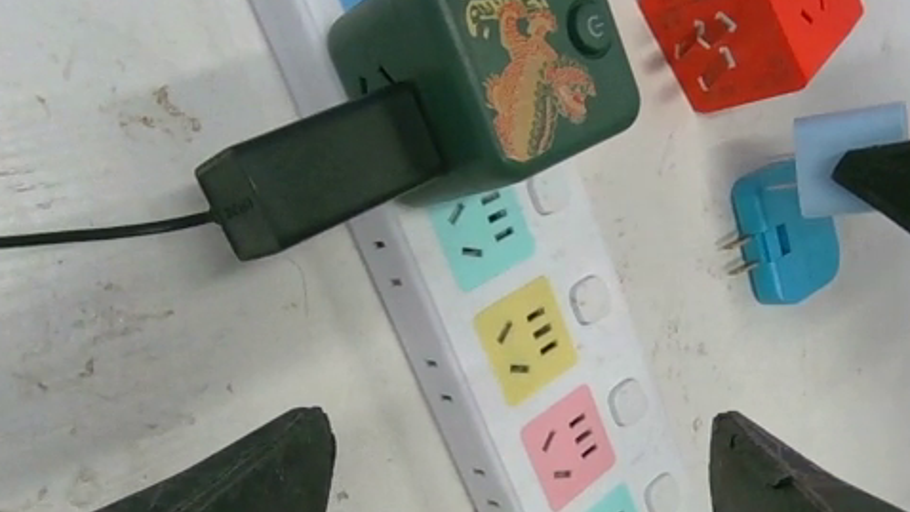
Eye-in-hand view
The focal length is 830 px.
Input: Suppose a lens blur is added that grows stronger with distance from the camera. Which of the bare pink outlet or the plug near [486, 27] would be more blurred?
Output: the bare pink outlet
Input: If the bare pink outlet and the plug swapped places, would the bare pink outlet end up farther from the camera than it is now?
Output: no
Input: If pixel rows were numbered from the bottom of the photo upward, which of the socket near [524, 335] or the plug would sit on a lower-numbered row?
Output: the socket
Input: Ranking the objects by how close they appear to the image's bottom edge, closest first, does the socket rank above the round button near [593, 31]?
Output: yes
